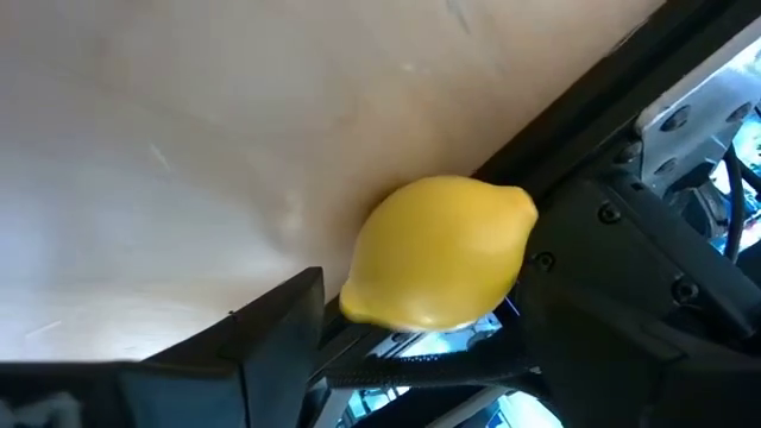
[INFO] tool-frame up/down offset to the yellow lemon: up by 1 centimeter
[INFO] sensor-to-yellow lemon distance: 11 centimeters
